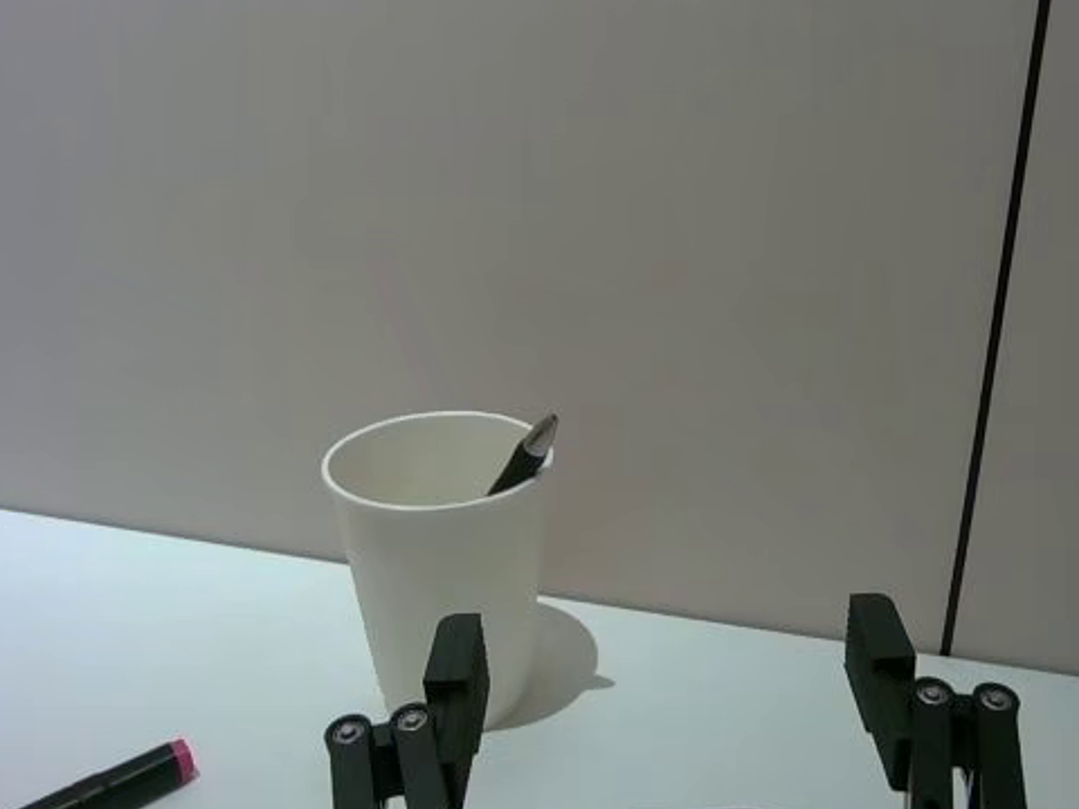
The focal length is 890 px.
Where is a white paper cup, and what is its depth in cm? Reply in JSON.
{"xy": [434, 547], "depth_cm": 31.5}
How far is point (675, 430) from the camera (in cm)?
41.0
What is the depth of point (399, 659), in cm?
34.1
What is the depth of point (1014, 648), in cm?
40.4
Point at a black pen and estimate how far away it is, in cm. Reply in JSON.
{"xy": [533, 446], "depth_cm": 32.7}
